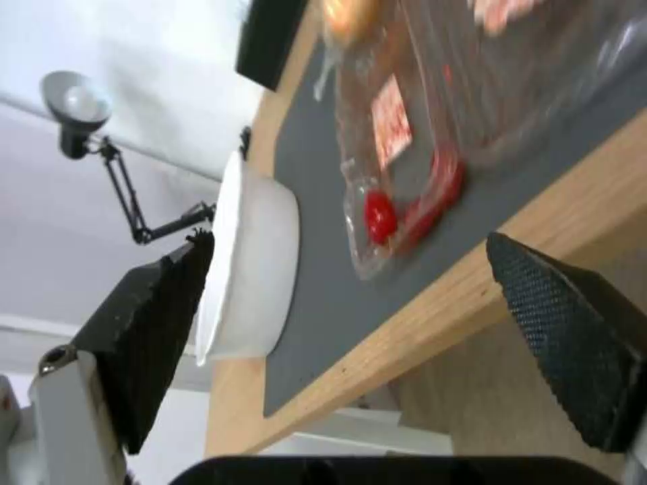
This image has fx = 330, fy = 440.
Estimate how far from the lens point (542, 265) is. Answer in cm. Leave out the unit. Answer: 9.4
How far do you reckon point (334, 38) is from point (69, 327) in cm? Leave out the unit. Answer: 102.6
For point (233, 91) and point (496, 82), whose distance to the camera is larger? Answer: point (233, 91)
From where this photo was taken, how far away is point (359, 186) in cm? Leave out the unit. Answer: 27.9
Given point (334, 38) and point (96, 29), return the one closer to the camera. Answer: point (334, 38)
What's the z-distance of point (69, 327) from the camera in cm? Leave out the unit. Answer: 95.8
